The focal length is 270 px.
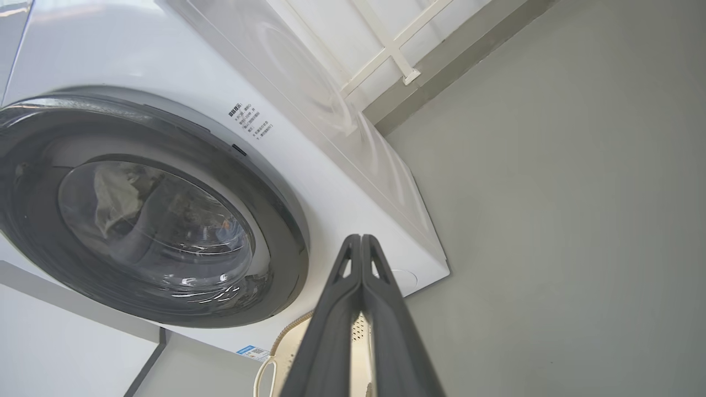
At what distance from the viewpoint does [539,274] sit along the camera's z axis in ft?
1.402

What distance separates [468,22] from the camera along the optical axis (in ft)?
3.309

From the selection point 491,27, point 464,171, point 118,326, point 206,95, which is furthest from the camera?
point 118,326

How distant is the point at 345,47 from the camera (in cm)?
100.0

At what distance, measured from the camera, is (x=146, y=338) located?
54.22 inches

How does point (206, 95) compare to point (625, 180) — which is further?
point (625, 180)

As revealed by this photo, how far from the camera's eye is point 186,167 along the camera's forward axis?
30.4 cm

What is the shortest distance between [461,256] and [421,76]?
0.751 meters

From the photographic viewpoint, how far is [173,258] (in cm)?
53.6

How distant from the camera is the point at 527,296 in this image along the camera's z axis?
1.380 ft

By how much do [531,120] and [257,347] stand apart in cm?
86.5

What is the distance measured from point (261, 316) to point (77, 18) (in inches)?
19.15

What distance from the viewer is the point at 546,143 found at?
55.9 cm

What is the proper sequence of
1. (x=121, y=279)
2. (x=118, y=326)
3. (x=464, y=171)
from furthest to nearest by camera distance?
(x=118, y=326) → (x=464, y=171) → (x=121, y=279)

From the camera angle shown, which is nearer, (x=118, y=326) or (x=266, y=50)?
(x=266, y=50)

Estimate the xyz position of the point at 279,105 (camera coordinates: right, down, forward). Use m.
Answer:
(-0.087, -0.112, 0.319)

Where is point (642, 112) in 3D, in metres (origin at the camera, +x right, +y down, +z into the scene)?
(0.517, -0.158, 0.454)

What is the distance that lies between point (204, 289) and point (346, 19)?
37.73 inches

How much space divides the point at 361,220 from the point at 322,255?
10.3 cm

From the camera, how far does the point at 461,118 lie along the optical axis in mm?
822

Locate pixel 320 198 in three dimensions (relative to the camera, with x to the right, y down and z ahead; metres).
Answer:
(-0.046, -0.001, 0.390)

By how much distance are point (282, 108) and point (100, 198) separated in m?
0.338
